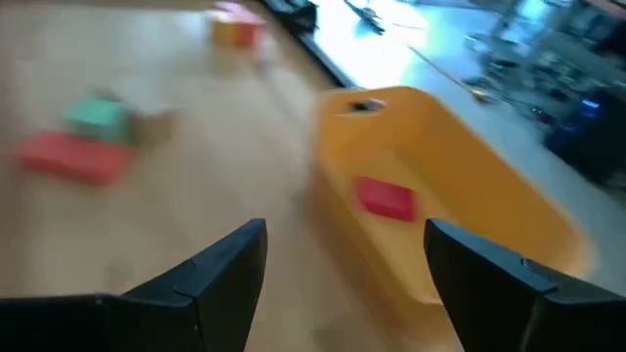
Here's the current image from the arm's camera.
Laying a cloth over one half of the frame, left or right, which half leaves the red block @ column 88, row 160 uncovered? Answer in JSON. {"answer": "right"}
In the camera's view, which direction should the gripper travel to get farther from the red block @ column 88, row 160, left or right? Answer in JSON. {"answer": "right"}
